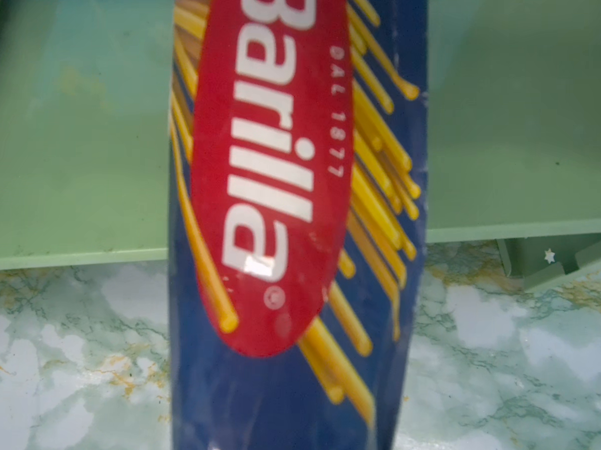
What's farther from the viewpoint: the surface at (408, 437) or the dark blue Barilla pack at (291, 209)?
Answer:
The surface at (408, 437) sits farther back.
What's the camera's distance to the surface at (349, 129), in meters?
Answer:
I'd estimate 0.068 m.
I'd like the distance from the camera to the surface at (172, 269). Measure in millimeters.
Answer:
It's roughly 62 mm from the lens.
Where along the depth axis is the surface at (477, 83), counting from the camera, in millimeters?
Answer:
171 mm or so.
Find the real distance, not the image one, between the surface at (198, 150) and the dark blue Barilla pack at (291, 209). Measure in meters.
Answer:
Best guess: 0.021 m.
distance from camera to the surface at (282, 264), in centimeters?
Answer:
Somewhere near 6.0 cm.
